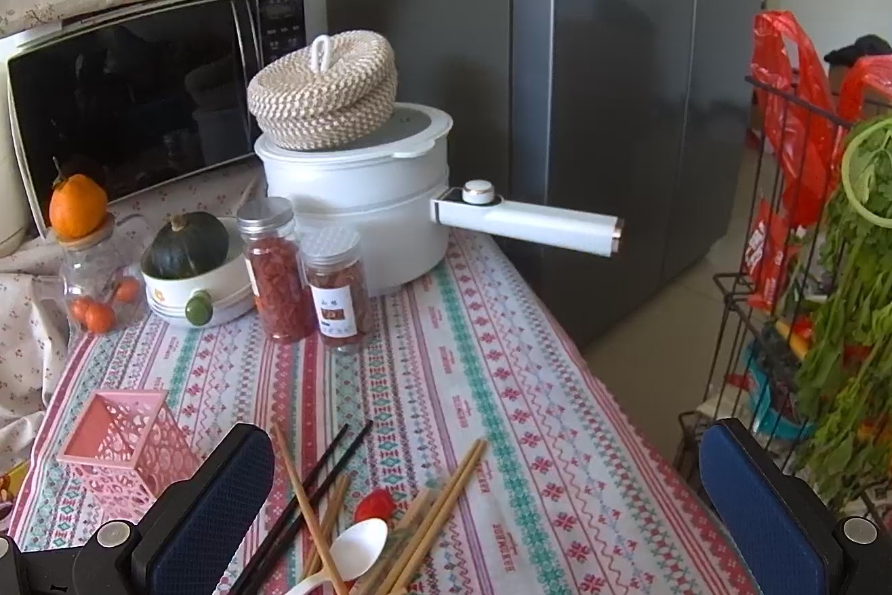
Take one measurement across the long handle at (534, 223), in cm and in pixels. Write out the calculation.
Actual size ≈ 21.8 cm
Edges: (431, 206), (621, 238)
Size in pixels = √((621 − 431)² + (238 − 206)²) = 193 px
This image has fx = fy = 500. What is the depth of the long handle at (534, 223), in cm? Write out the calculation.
Distance = focal length × actual size / size in pixels = 500 × 21.8 / 193 = 56.5 cm
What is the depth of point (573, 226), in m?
0.526
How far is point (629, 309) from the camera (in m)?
1.048
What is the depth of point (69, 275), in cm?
45.7
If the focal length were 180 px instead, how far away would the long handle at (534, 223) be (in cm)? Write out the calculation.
Distance = focal length × actual size / size in pixels = 180 × 21.8 / 193 = 20.3 cm
